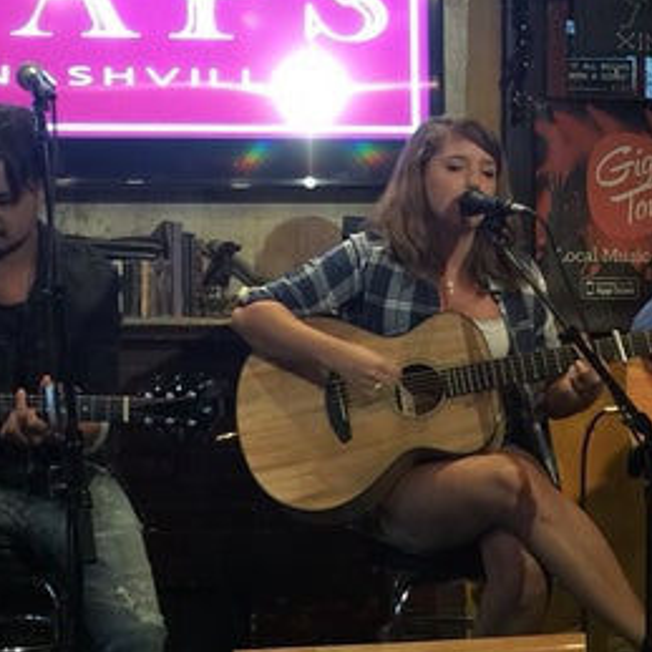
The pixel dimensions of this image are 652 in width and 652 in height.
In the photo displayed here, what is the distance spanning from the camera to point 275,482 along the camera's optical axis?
2.80 m

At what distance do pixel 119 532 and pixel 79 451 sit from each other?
49 cm

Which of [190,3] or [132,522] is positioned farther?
[190,3]

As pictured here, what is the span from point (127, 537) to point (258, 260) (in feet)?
3.82

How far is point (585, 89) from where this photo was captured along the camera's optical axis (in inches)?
157

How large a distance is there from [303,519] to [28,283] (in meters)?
0.71

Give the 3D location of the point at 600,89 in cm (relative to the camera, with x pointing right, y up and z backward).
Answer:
(73, 63, -401)

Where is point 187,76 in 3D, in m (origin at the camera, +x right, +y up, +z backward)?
(-0.34, 0.62, -3.72)

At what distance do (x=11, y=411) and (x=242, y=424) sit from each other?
43cm

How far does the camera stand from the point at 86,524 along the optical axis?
7.95ft

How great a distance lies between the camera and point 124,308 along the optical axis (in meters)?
3.55

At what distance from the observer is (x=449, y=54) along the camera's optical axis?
3.83m

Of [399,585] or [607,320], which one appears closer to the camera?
[399,585]

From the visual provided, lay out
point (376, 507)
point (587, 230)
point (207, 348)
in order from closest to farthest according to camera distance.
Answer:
1. point (376, 507)
2. point (207, 348)
3. point (587, 230)

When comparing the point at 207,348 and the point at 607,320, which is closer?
the point at 207,348

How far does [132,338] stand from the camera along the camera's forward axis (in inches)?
132

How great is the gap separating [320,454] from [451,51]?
1425 mm

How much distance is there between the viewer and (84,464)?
8.71ft

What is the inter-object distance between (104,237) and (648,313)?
1.35m

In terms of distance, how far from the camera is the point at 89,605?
268cm

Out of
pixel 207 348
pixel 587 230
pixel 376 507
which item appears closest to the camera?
pixel 376 507

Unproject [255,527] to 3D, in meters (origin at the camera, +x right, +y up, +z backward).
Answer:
(-0.16, -0.46, -3.46)

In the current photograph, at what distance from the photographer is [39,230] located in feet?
9.88
